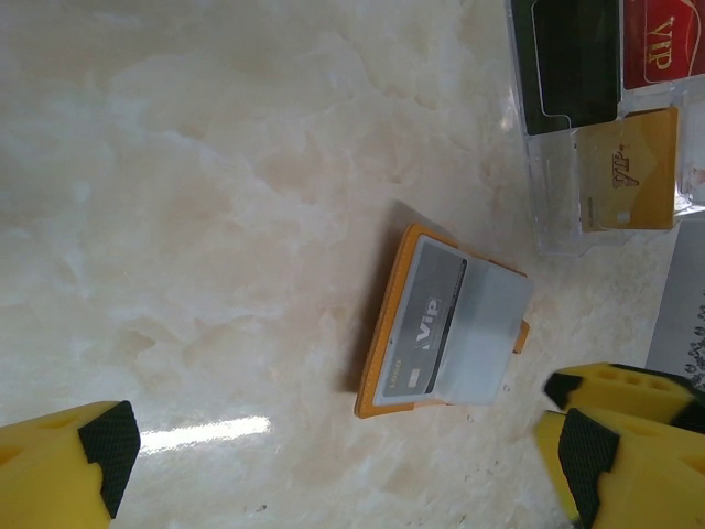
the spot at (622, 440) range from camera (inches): 3
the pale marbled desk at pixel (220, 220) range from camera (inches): 7
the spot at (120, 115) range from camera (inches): 6
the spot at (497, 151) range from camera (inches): 11
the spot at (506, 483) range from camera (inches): 16
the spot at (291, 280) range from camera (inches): 8
